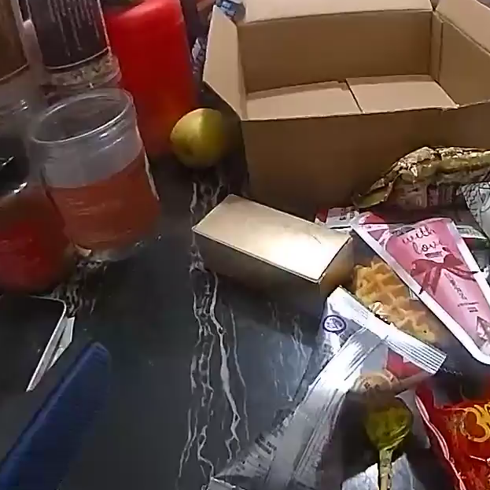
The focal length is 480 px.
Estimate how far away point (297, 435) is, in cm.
19.5
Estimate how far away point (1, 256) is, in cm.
29.9
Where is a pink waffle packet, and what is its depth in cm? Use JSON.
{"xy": [428, 256], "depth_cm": 28.8}
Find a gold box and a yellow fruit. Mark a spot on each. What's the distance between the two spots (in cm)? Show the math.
Gold box: pixel (267, 248), depth ≈ 30.4 cm
Yellow fruit: pixel (200, 134), depth ≈ 41.6 cm
Offset in the image plane ≈ 11.1 cm
Depth offset = 41.6 − 30.4 = 11.2 cm
Straight-line distance = √(offset in the image plane² + depth offset²) = √(11.1² + 11.2²) = 15.8 cm
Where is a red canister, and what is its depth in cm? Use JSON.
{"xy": [149, 31], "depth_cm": 39.1}
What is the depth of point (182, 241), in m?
0.370
